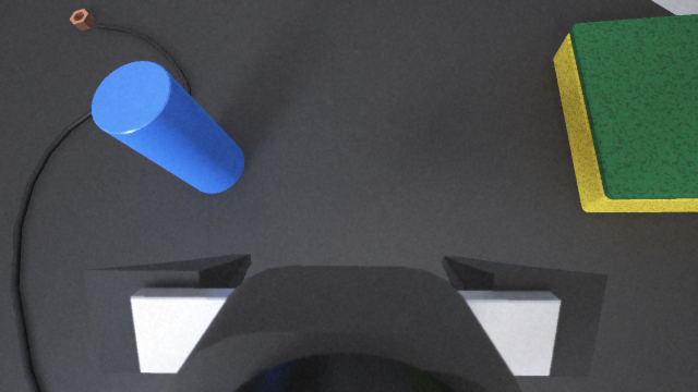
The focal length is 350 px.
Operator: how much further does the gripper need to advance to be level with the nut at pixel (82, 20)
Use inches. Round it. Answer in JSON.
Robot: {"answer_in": 8}
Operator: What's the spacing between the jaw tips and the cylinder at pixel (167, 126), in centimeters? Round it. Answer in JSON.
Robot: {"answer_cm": 11}
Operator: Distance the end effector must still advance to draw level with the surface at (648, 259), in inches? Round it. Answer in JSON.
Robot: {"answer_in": 2}
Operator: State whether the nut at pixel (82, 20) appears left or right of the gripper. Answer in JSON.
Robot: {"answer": "left"}
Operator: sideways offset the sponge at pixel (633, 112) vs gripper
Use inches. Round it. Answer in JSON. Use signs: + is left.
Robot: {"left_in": -6}
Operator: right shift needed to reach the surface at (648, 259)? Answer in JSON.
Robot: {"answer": true}
